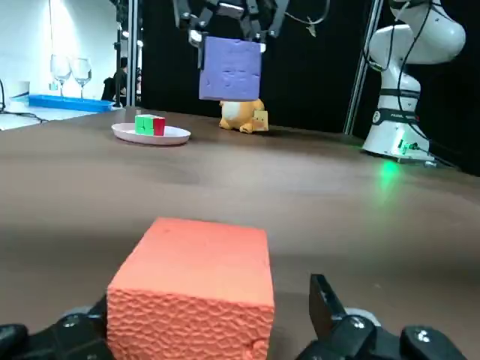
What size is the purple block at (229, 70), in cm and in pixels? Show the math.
Actual size ≈ 7.4 cm
Edges: (228, 100), (232, 39)
Apparent size = √((232 − 228)² + (100 − 39)²) = 61 px
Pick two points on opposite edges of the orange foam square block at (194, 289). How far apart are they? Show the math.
Actual size ≈ 6.0 cm
Edges: (107, 289), (272, 289)
Apparent size = 272 − 107 = 165 px
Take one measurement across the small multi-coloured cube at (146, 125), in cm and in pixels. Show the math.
Actual size ≈ 6.6 cm
Edges: (135, 125), (164, 125)
Apparent size = 164 − 135 = 29 px
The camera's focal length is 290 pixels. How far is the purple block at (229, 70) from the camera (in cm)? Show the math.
Depth = focal length × actual size ÷ apparent size = 290 × 7.4 ÷ 61 = 35.2 cm
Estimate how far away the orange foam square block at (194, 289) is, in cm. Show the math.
Depth = focal length × actual size ÷ apparent size = 290 × 6.0 ÷ 165 = 10.5 cm
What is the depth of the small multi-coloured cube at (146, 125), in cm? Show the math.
Depth = focal length × actual size ÷ apparent size = 290 × 6.6 ÷ 29 = 66.0 cm
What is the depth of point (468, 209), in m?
0.477
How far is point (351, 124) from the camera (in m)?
1.567
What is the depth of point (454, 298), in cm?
22.7
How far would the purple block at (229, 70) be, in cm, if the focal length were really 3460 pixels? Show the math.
Depth = focal length × actual size ÷ apparent size = 3460 × 7.4 ÷ 61 = 419.7 cm
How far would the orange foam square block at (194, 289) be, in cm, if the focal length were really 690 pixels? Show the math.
Depth = focal length × actual size ÷ apparent size = 690 × 6.0 ÷ 165 = 25.1 cm
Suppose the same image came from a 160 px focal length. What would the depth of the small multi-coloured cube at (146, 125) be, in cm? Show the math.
Depth = focal length × actual size ÷ apparent size = 160 × 6.6 ÷ 29 = 36.4 cm
